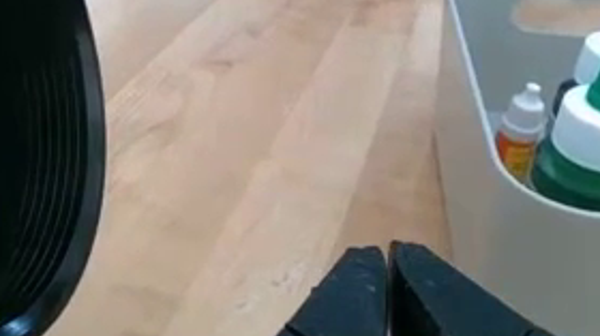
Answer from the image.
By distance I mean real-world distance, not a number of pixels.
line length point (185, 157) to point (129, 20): 6.5 inches
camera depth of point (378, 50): 17.4 inches
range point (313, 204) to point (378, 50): 6.5 inches
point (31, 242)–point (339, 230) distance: 6.1 inches
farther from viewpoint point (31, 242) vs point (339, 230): point (339, 230)
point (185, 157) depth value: 13.1 inches
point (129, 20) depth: 18.0 inches
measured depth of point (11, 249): 6.3 inches
